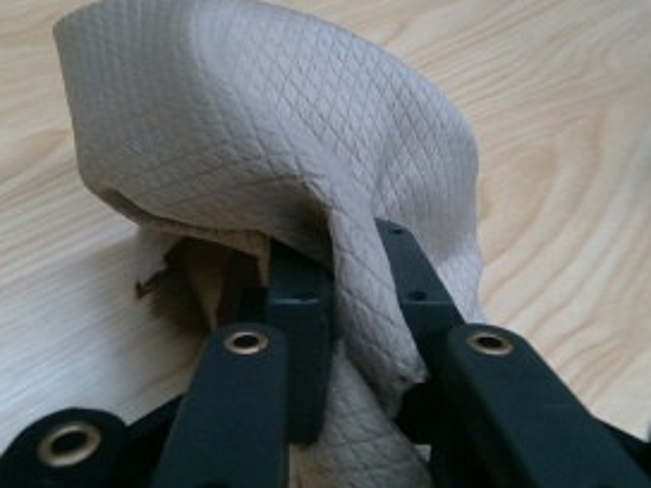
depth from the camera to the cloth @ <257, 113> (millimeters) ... 85
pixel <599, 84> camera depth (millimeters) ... 289
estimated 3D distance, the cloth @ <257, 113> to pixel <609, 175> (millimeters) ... 213
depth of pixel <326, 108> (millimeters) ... 99
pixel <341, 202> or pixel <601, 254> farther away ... pixel <601, 254>
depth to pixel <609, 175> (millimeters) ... 246
